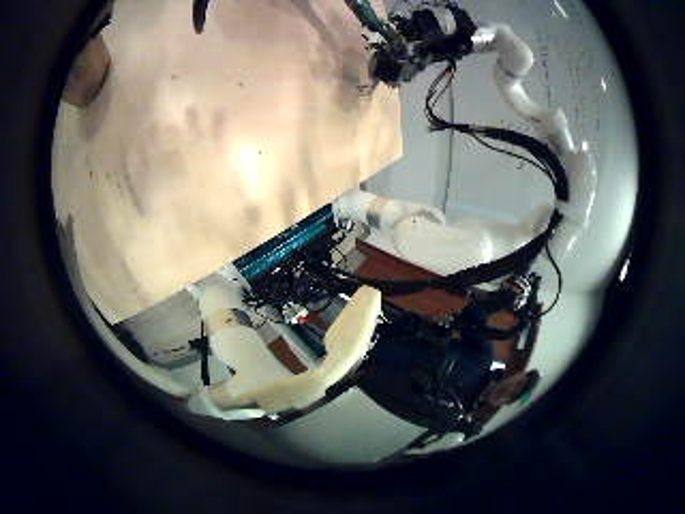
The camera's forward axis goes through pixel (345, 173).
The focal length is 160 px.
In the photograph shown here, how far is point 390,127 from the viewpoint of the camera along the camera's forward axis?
2.077 ft

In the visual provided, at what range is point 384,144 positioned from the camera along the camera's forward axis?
0.615m

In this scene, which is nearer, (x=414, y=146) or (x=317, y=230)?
(x=317, y=230)

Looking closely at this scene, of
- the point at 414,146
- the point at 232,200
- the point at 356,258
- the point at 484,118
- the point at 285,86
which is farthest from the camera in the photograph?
the point at 356,258

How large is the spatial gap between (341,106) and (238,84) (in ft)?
0.862

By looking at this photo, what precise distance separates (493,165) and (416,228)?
0.968 metres

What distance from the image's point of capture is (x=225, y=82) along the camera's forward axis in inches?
8.49

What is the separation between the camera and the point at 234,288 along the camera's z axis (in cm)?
27.0

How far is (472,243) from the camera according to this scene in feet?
0.708

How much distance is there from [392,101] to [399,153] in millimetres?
234

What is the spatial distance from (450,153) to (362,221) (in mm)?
896

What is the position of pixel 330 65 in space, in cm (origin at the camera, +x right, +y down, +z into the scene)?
(-3.7, -28.2, 37.2)

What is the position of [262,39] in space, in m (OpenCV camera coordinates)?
(-0.164, -0.266, 0.238)

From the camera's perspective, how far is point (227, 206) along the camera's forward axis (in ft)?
0.837

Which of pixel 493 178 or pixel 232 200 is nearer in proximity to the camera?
pixel 232 200

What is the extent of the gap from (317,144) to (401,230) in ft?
0.893

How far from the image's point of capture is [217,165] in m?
0.234

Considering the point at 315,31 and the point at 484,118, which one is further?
the point at 484,118

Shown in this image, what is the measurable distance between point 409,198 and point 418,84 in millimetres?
894

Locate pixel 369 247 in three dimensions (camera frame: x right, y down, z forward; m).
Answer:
(0.263, 0.802, 1.661)

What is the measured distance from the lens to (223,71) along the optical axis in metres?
0.207

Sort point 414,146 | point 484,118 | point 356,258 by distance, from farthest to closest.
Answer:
point 356,258 → point 414,146 → point 484,118

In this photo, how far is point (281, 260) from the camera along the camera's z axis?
406mm
